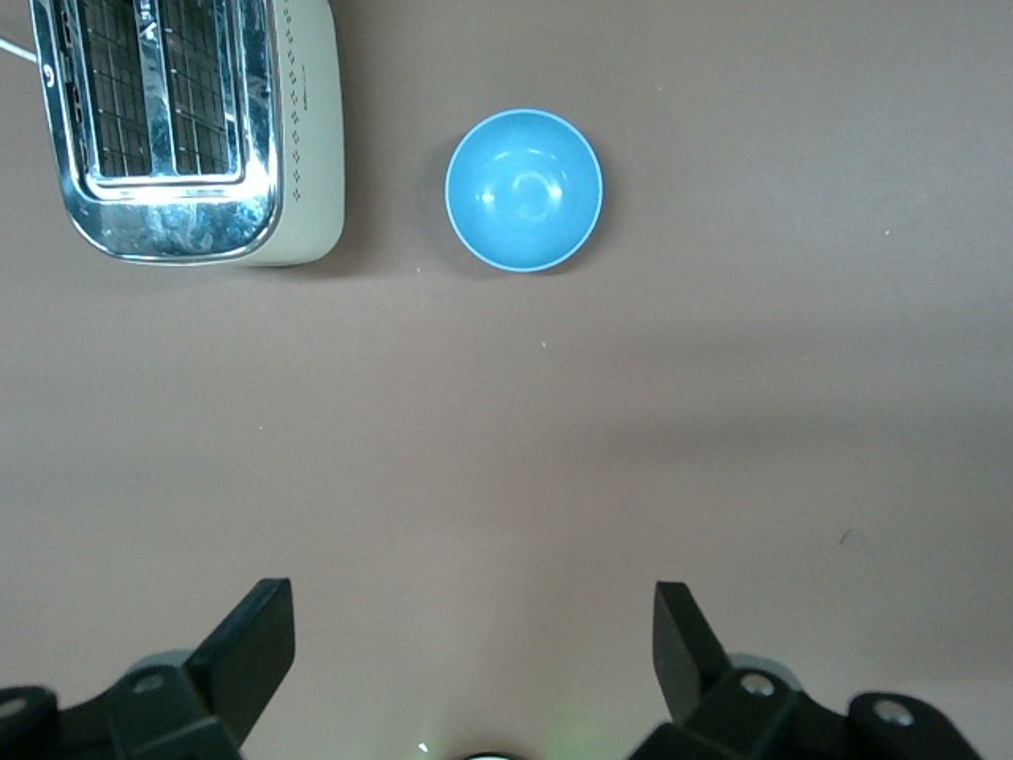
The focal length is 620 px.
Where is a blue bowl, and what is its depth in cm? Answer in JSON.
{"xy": [526, 189], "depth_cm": 55.2}
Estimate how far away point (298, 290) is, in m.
0.586
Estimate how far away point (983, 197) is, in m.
0.563
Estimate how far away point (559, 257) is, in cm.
53.8
